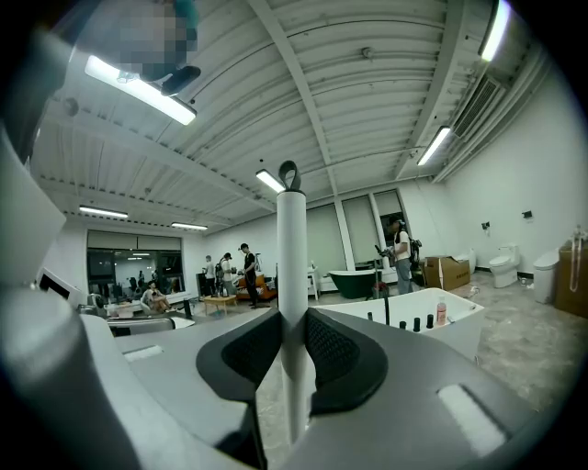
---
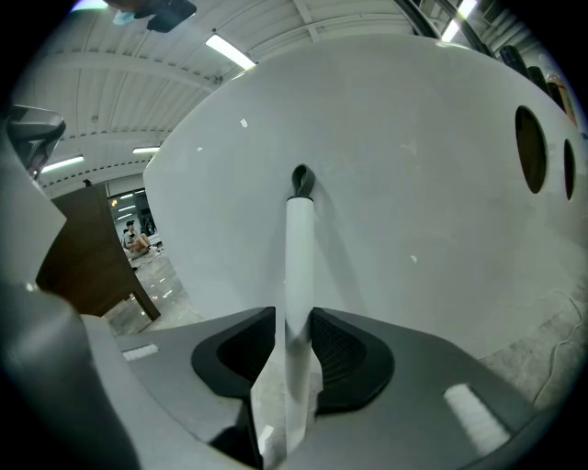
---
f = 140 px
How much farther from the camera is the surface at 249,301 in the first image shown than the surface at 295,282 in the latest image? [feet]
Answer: 11.5
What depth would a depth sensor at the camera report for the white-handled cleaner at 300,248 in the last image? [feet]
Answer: 0.3
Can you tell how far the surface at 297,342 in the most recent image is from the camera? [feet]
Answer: 0.3
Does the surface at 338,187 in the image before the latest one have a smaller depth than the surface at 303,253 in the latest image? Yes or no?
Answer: No
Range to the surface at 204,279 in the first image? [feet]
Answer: 15.3
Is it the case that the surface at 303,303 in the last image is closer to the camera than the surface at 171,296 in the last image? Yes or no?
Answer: Yes
